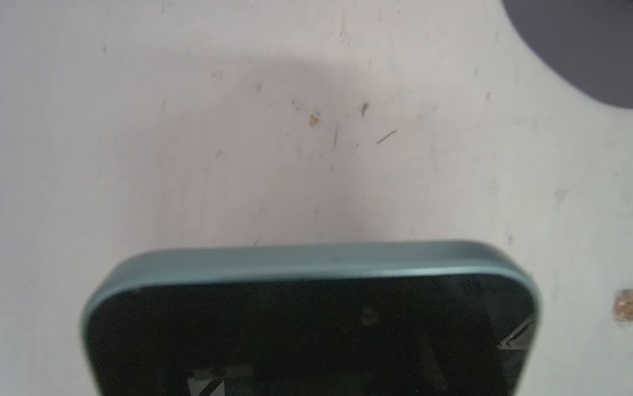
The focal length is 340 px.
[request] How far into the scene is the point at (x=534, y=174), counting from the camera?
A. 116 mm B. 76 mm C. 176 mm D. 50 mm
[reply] A.
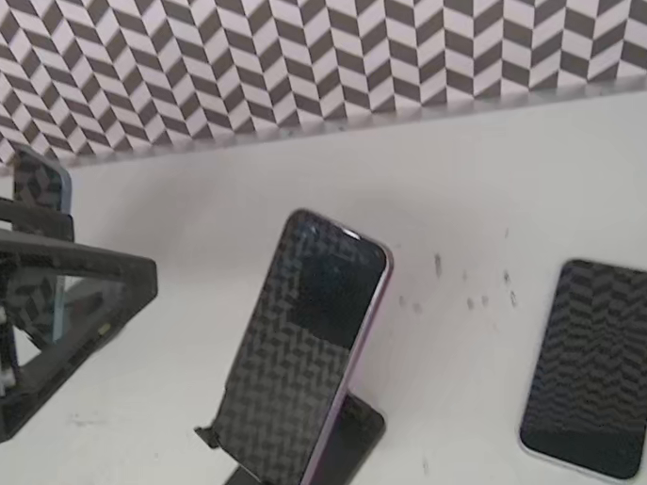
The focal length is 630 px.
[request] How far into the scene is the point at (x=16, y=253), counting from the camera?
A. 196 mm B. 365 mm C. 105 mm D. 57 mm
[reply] A.
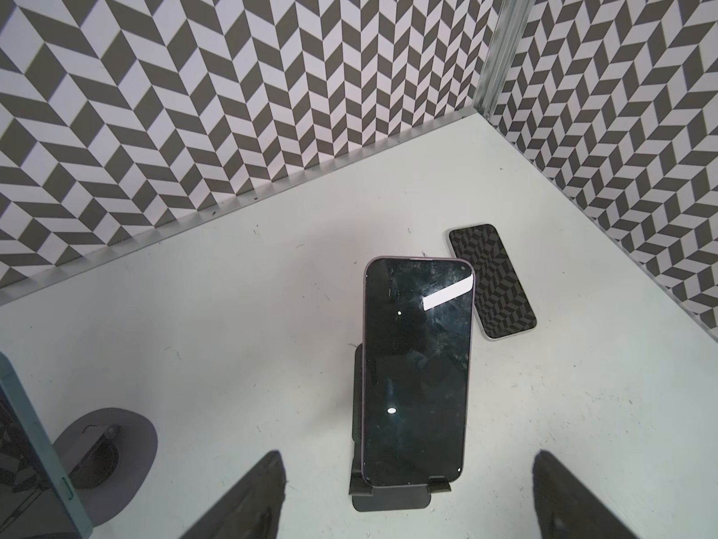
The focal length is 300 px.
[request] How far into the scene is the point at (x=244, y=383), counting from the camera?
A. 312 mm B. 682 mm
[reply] A.
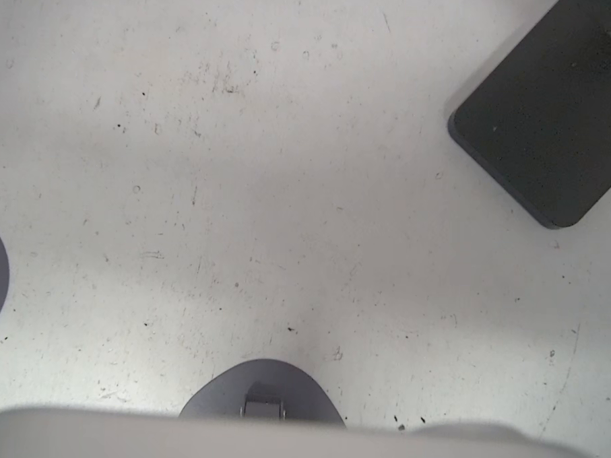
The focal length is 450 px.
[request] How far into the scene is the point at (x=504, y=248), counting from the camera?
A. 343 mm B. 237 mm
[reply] B.
